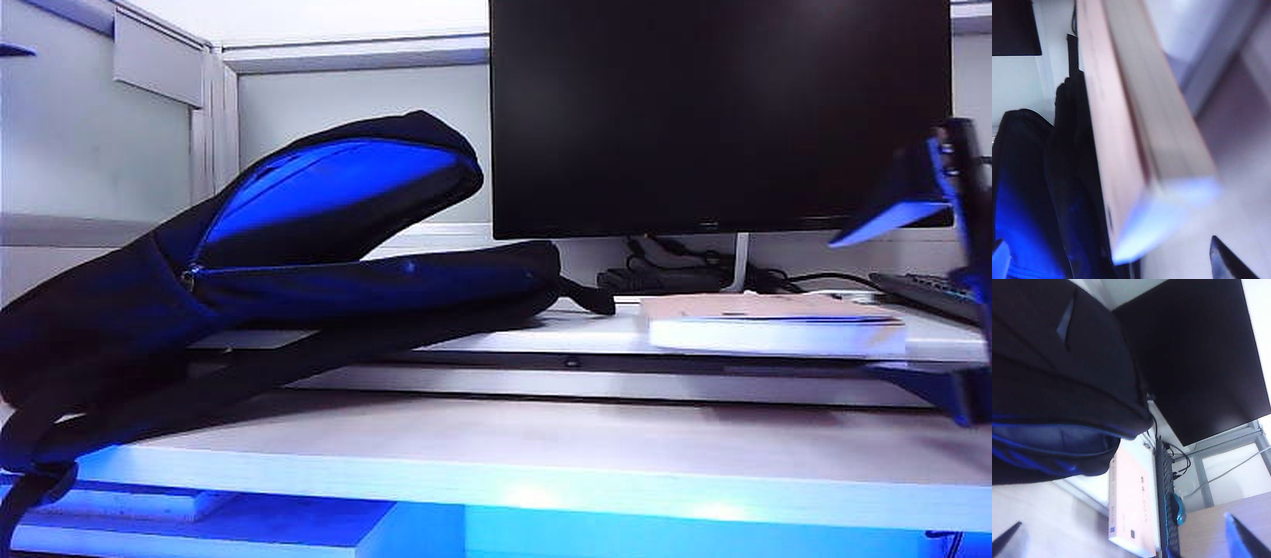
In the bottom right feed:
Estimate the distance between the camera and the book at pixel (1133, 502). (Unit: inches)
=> 22.6 inches.
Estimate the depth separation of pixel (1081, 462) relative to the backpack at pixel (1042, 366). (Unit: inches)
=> 4.3 inches.
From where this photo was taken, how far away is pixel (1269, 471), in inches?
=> 36.8 inches.
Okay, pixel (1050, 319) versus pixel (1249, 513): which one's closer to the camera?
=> Pixel (1050, 319).
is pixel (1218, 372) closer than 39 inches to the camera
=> Yep.
